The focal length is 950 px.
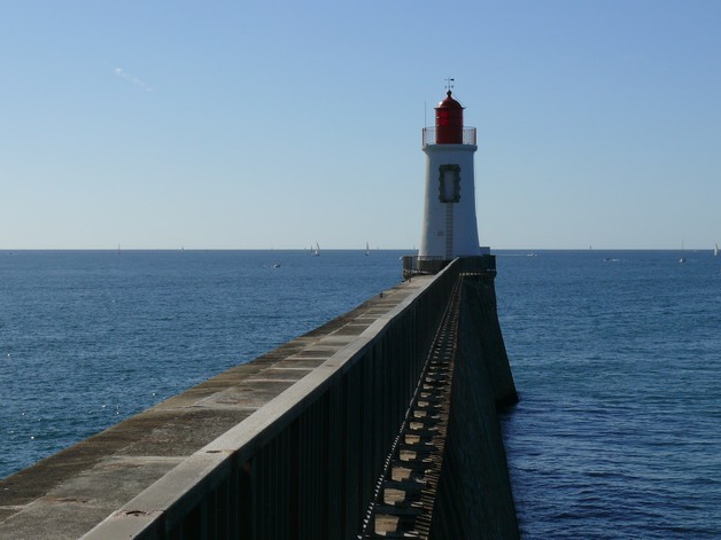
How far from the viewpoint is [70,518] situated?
4276 mm

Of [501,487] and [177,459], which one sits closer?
[177,459]

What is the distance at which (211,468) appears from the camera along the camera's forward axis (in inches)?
146

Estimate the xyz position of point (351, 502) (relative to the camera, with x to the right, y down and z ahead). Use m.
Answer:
(-0.07, 1.85, 7.52)

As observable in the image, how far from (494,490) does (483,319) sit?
2226 centimetres

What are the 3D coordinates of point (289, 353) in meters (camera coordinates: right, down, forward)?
(-0.91, 1.08, 12.22)

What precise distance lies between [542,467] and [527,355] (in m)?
29.4

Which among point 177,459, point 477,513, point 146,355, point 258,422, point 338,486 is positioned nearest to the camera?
point 258,422

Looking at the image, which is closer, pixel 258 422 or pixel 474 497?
pixel 258 422

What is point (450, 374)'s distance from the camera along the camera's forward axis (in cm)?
1546

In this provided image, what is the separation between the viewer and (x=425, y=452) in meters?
10.7

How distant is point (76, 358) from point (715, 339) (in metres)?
43.7

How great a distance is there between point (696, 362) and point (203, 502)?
55.4 metres

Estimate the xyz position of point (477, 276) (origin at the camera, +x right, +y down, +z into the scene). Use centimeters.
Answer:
(533, 32, 4338)

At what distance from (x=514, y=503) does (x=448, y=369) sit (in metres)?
11.6

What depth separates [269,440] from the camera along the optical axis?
14.9 ft

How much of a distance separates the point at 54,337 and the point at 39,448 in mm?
38209

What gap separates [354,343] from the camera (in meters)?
8.10

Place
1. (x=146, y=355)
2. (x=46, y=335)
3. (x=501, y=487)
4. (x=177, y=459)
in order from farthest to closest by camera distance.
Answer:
(x=46, y=335)
(x=146, y=355)
(x=501, y=487)
(x=177, y=459)

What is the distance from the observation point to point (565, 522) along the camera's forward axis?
2451 cm

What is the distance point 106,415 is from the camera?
37.5 metres

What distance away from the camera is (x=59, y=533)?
394cm

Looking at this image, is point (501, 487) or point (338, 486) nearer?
point (338, 486)
